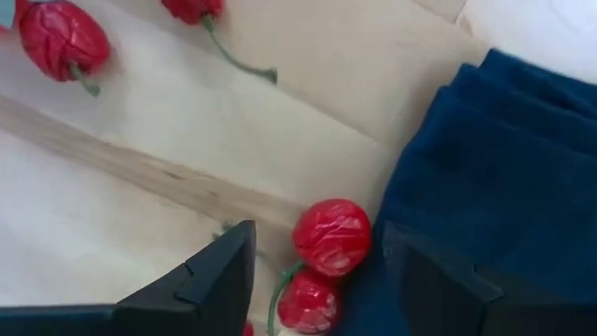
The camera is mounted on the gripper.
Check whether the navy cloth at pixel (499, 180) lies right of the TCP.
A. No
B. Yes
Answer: B
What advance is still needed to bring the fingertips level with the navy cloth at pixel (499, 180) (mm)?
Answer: 8 millimetres
